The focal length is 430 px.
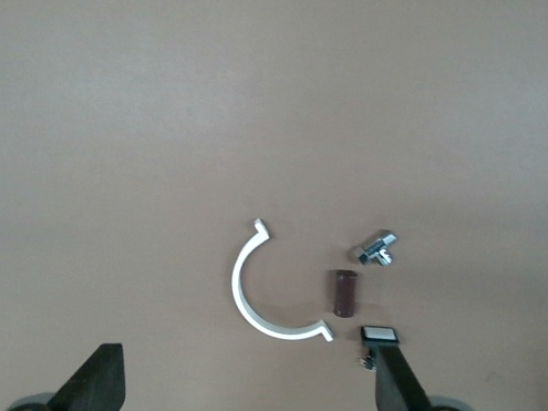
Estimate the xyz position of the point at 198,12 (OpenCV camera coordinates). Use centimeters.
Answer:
(-10.0, -25.6, 56.9)

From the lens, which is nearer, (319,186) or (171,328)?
(319,186)

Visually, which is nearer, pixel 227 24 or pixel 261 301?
pixel 227 24

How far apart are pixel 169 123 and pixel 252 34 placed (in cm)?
16.4

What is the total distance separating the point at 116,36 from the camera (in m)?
0.579

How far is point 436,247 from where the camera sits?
1.969ft

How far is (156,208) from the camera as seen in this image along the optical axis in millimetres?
612

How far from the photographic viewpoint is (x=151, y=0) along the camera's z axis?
22.45 inches

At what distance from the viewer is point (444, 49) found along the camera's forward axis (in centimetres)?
56.1

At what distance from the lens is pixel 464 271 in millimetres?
603

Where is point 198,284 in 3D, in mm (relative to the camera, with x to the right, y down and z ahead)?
(-109, 115, 625)

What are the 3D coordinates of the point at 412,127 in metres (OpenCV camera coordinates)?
(0.187, -0.105, 0.578)

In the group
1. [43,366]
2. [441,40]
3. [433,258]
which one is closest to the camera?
[441,40]

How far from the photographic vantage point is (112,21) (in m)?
0.576

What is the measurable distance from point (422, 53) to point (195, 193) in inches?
14.15

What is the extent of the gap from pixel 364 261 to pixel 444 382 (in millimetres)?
228

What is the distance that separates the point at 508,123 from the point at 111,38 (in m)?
0.548

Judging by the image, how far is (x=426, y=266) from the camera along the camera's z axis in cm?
60.5

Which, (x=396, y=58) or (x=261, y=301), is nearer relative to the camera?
(x=396, y=58)

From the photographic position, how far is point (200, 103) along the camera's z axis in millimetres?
587

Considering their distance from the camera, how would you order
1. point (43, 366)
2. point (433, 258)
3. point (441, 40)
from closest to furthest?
point (441, 40) → point (433, 258) → point (43, 366)

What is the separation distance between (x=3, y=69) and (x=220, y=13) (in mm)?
312

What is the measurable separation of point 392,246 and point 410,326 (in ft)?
0.402
